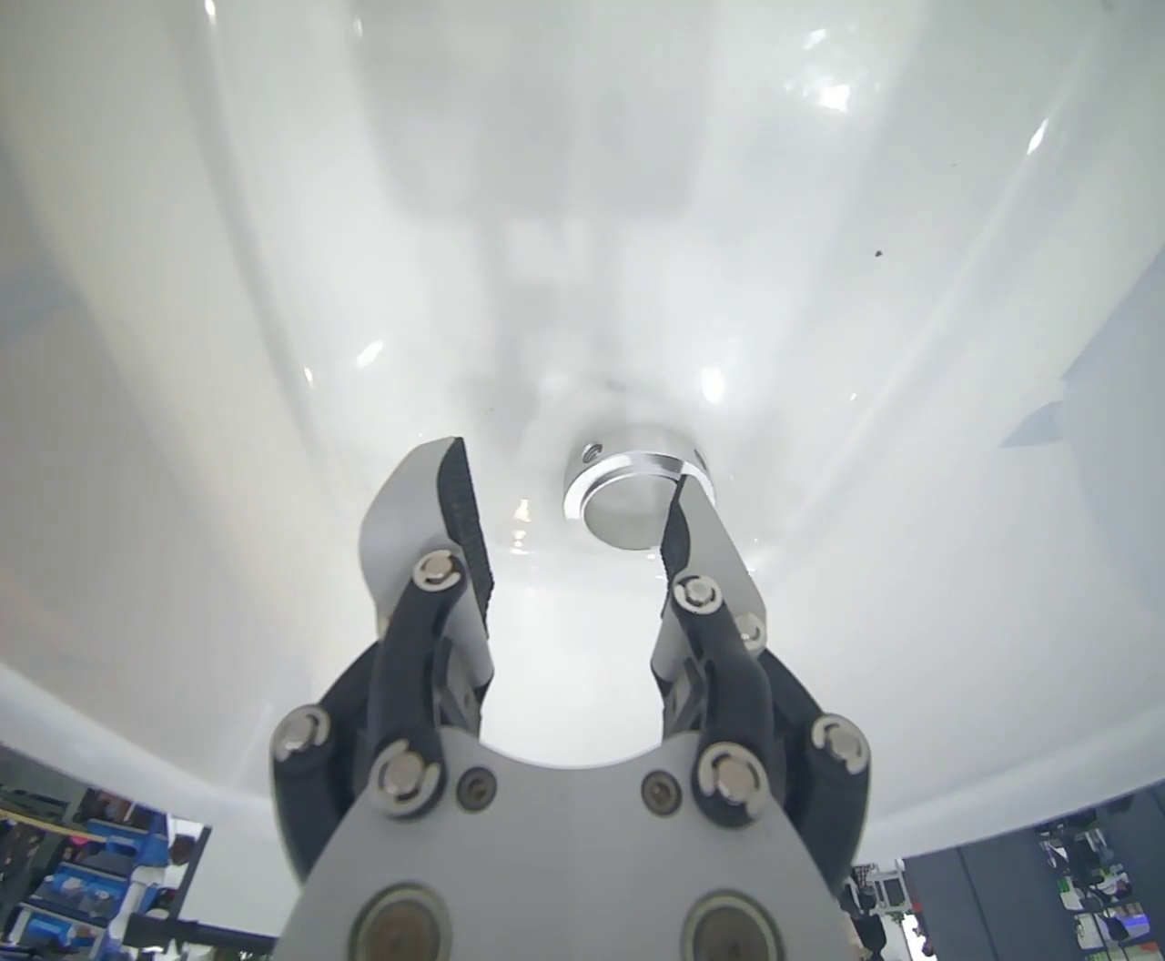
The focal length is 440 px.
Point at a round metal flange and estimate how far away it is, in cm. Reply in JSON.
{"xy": [624, 475], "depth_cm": 13.3}
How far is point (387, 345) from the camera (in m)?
0.120
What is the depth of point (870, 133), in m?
0.083
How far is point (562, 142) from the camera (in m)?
0.088
